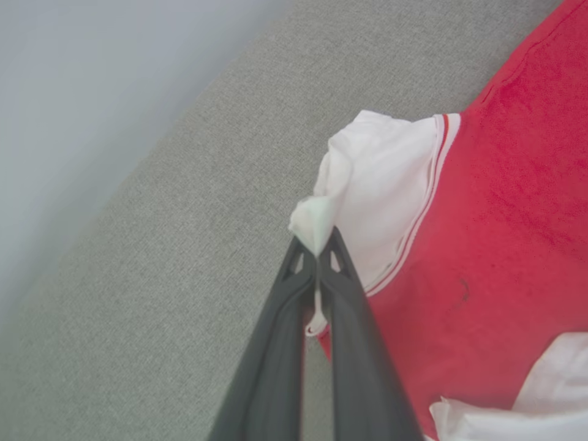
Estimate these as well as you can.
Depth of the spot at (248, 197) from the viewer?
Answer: 9.8 inches.
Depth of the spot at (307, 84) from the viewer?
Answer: 10.3 inches.
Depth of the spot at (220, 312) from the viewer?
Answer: 9.1 inches.
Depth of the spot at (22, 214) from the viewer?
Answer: 16.0 inches.
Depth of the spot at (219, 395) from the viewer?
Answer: 8.5 inches.
